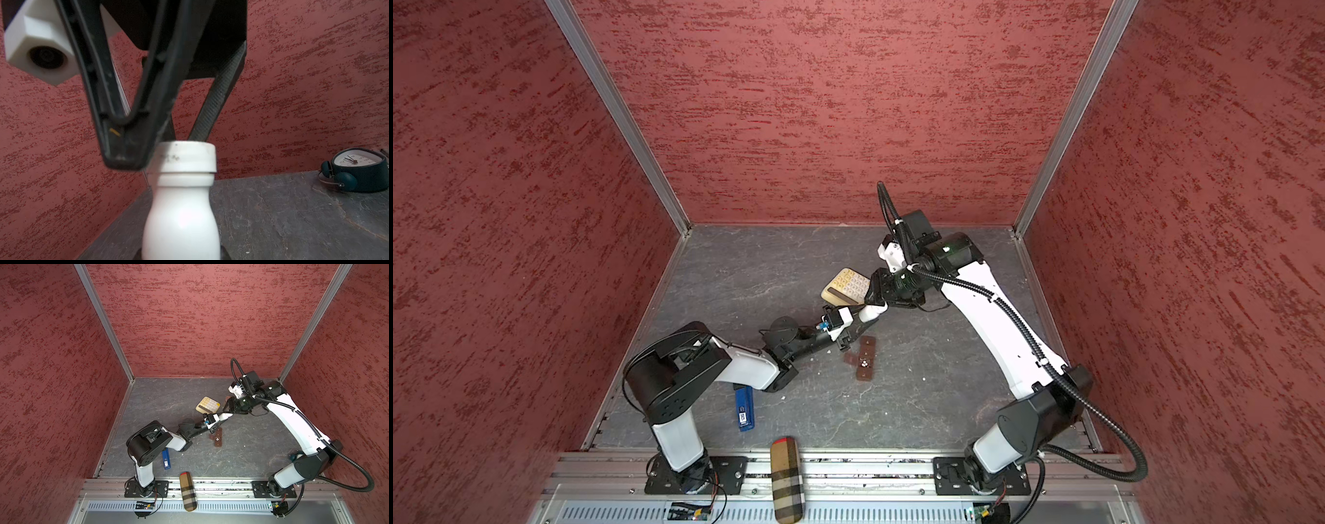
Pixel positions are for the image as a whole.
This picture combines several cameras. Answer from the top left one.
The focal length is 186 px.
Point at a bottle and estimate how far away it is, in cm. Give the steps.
Location: (181, 230)
Edges: (144, 229), (218, 229)
Span in pixels = 218 - 144 = 74 px
Real span ≈ 3.0 cm
Distance = focal length * real span / span in pixels = 186 * 3.0 / 74 = 7.5 cm
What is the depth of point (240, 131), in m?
0.605
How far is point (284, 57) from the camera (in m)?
0.488
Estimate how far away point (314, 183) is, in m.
0.441
